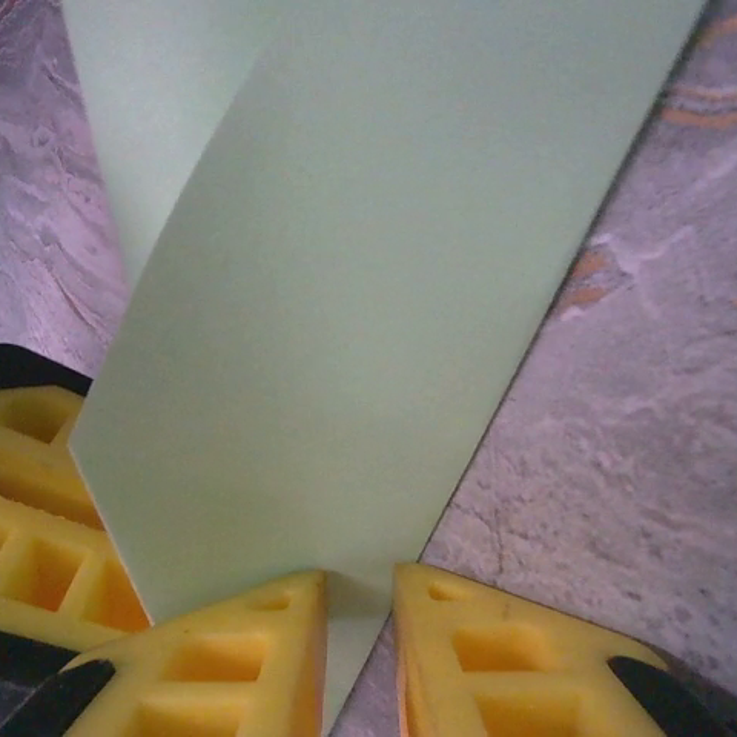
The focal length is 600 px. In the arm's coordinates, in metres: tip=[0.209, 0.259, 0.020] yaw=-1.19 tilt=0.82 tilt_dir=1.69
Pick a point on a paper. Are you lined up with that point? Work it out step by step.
Paper: at (387, 206)
Spot straight below the gripper: (360, 596)
Offset right in the image ≈ 0.010 m
Offset up in the image ≈ 0.058 m
Image right, in the arm's axes = (cos(yaw), sin(yaw)) = (cos(-1.19), sin(-1.19)) = (0.372, -0.928)
Image up, in the arm's axes = (-sin(yaw), cos(yaw)) = (0.928, 0.372)
Move = offset right * image right + offset up * image up = 0.010 * (0.372, -0.928) + 0.058 * (0.928, 0.372) = (0.058, 0.012) m
Target = tip + move = (0.209, 0.259) + (0.058, 0.012) = (0.267, 0.271) m
Distance to move = sqrt(0.058^2 + 0.012^2) = 0.059 m
Lined up (within 0.02 m)? 0.059 >= 0.02, so no
